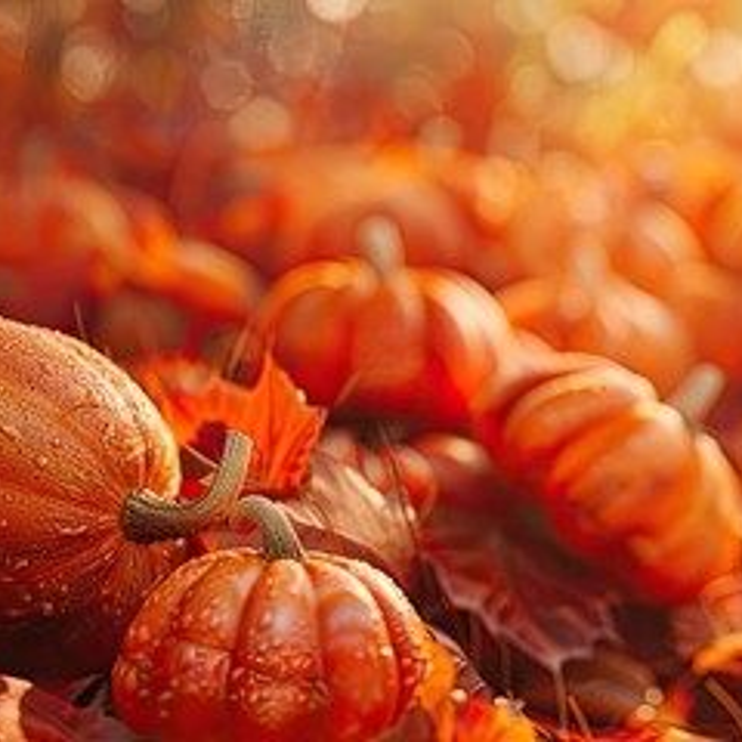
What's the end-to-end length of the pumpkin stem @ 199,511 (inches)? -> Estimated 2 inches.
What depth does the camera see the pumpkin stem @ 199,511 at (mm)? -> Looks like 932 millimetres.
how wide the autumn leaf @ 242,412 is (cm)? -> My estimate is 7 centimetres.
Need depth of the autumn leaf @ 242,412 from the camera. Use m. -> Maybe 1.04 metres.
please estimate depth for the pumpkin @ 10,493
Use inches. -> I'd estimate 38 inches.
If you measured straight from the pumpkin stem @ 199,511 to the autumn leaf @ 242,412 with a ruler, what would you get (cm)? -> That's roughly 11 centimetres.
